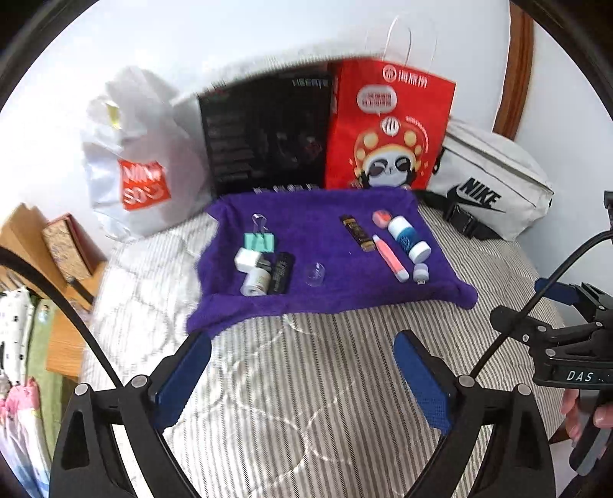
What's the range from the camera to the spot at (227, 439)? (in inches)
7.2 inches
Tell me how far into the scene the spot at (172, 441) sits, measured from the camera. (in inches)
6.7 inches
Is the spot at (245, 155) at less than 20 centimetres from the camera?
no
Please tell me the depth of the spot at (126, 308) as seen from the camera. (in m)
0.275 metres
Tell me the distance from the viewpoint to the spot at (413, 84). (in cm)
27.7 centimetres
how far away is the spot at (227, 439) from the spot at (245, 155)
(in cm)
40.4 centimetres
